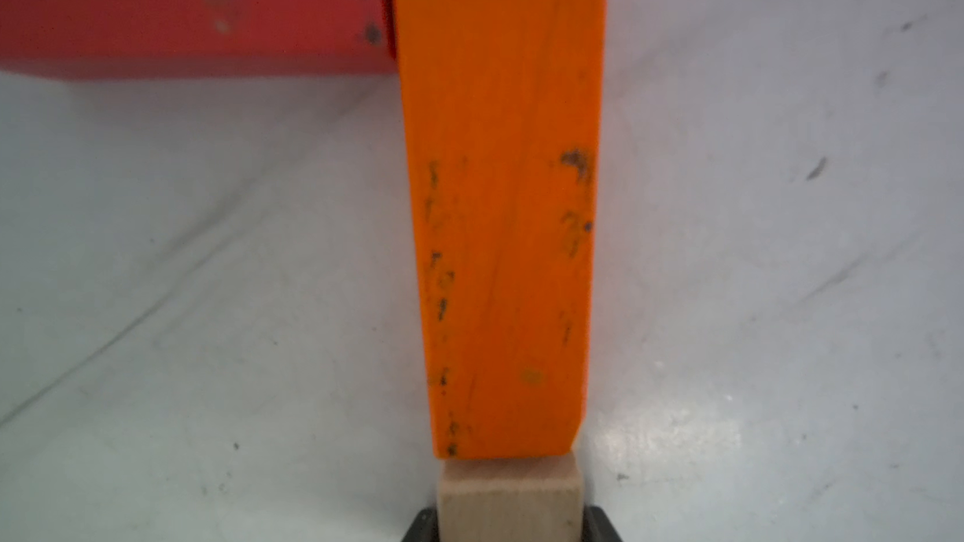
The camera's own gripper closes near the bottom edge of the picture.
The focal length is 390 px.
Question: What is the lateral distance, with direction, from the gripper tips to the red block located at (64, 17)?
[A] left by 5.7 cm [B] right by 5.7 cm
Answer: [A] left by 5.7 cm

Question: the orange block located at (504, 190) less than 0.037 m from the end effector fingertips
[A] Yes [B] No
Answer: [B] No

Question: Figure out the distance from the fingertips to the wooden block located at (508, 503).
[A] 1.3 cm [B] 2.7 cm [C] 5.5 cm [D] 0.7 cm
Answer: [B] 2.7 cm

